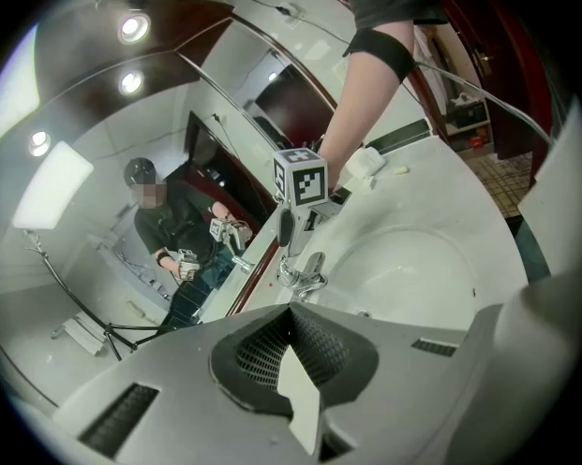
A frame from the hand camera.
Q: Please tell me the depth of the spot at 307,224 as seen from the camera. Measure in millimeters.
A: 253 millimeters
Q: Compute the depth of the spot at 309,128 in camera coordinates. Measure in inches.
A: 58.8 inches
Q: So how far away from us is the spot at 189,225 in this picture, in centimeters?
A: 84.3 centimeters
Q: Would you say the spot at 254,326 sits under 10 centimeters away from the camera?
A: yes
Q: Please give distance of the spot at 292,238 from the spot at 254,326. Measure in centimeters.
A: 21.1 centimeters
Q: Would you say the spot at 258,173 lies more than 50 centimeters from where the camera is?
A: yes
